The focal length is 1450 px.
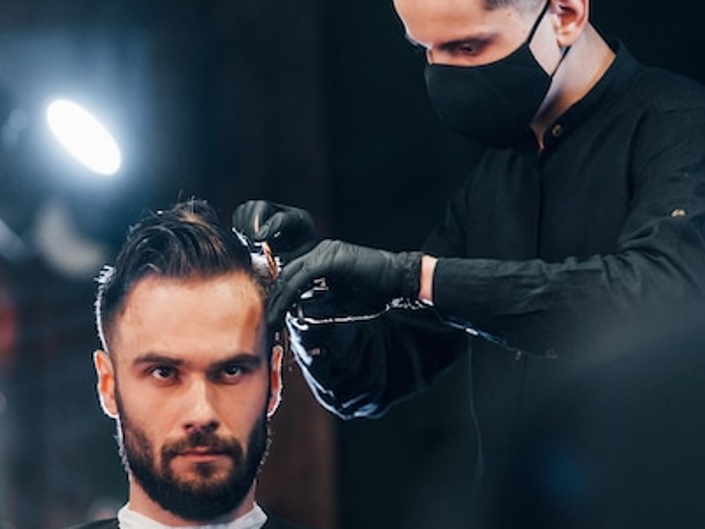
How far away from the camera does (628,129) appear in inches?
83.6

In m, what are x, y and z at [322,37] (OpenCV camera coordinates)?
(-0.07, -0.53, 3.38)

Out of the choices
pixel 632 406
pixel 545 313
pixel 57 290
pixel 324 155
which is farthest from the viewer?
pixel 57 290

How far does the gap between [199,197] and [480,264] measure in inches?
23.7

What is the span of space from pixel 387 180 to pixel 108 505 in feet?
2.58

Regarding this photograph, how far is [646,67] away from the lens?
2.21 meters

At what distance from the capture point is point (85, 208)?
11.5 ft

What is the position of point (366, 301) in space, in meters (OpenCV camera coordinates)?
(0.02, 0.05, 2.10)

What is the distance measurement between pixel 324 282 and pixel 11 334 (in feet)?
15.9

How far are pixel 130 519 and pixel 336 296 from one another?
0.56 metres

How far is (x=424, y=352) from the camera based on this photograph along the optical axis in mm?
2243

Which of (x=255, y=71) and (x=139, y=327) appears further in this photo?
(x=255, y=71)

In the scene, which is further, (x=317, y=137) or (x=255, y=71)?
(x=255, y=71)

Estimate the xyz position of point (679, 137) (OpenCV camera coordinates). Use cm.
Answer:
(47, -18, 209)

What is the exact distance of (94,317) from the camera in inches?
100

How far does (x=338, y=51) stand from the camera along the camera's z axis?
3.16m

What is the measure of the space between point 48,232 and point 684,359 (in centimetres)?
427

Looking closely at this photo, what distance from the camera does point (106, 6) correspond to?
4601 millimetres

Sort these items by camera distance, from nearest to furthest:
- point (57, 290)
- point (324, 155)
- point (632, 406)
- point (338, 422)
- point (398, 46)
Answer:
point (632, 406)
point (398, 46)
point (338, 422)
point (324, 155)
point (57, 290)

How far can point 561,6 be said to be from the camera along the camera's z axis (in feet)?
7.19

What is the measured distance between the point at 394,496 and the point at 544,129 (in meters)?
1.29

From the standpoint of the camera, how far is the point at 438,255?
2.29 meters

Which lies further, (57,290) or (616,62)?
(57,290)
